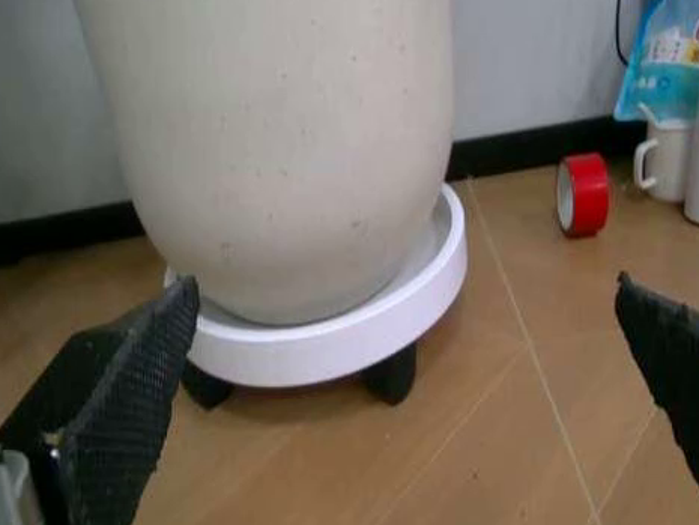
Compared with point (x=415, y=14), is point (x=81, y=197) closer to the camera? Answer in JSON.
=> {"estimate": false}
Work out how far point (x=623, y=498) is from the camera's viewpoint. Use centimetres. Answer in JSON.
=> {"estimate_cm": 42.5}
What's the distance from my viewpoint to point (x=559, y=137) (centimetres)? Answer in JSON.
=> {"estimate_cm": 94.7}
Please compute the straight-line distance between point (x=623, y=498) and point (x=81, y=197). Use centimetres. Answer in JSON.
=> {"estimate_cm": 105.0}
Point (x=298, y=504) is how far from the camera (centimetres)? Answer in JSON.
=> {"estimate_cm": 47.9}
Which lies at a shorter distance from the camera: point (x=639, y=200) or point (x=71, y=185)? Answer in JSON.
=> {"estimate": "point (x=639, y=200)"}
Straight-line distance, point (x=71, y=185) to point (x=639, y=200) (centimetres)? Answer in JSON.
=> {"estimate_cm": 109.3}
